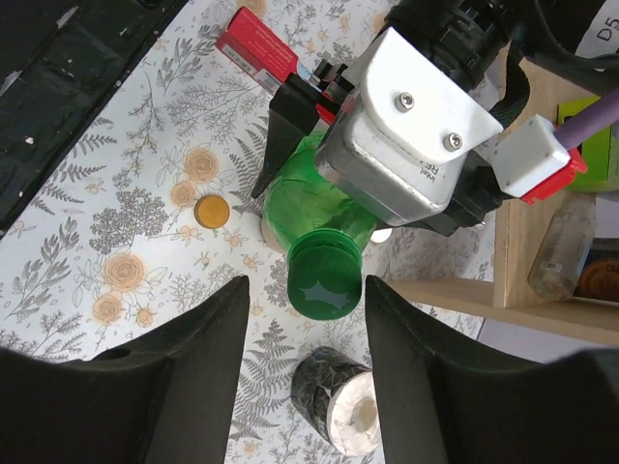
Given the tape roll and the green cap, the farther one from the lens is the tape roll.
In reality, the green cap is 28 mm wide.
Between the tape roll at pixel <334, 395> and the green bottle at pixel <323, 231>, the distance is 334 mm.
